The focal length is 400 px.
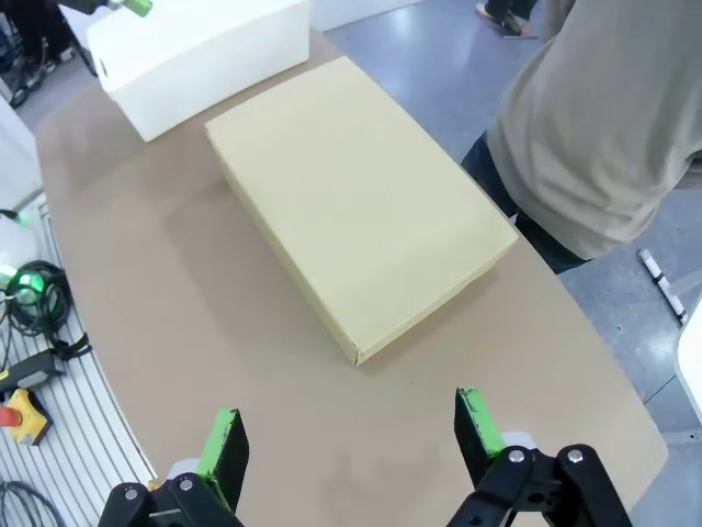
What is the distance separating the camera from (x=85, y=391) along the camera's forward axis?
22.90 inches

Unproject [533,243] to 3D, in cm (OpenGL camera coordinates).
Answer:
(37.5, 5.9, -76.1)

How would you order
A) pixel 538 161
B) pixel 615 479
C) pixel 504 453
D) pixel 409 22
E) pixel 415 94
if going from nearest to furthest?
pixel 504 453, pixel 615 479, pixel 538 161, pixel 415 94, pixel 409 22

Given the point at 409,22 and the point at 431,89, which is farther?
the point at 409,22

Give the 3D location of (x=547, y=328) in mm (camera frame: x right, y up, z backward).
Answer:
(270, -78, -498)

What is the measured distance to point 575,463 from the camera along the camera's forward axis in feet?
0.278

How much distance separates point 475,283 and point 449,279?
0.143m

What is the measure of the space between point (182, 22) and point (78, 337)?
63.2cm

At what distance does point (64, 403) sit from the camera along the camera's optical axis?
1.877 feet

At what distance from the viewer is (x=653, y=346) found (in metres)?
1.354

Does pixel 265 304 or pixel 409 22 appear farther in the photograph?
pixel 409 22

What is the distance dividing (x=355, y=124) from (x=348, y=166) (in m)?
0.062

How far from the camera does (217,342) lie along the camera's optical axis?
0.486 meters

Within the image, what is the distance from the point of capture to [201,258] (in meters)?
0.525

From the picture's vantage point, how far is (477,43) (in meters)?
2.117

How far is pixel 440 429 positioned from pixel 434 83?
195.2 cm

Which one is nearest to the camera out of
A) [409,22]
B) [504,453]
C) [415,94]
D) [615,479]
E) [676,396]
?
[504,453]

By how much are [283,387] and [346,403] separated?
0.078 m

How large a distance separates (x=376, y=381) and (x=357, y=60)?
2013 mm

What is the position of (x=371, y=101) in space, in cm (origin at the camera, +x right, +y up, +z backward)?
(2.6, 21.3, -47.1)

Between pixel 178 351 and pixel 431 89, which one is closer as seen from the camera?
pixel 178 351

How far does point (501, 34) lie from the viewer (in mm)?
2167

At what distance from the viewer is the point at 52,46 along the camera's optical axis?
1.966 m
